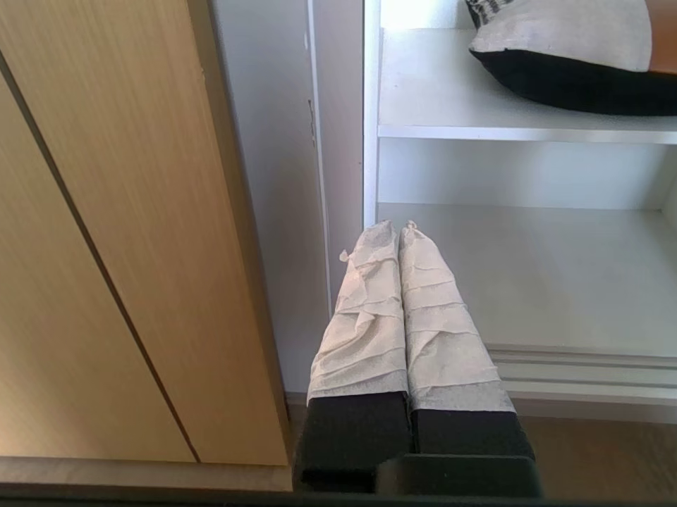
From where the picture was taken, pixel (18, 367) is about 0.66 m away.
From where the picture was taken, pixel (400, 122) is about 0.64 m away.
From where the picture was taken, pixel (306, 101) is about 0.49 m away.
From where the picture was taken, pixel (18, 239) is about 0.50 m away.
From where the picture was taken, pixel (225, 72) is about 0.48 m away.
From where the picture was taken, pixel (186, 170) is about 0.43 m away.
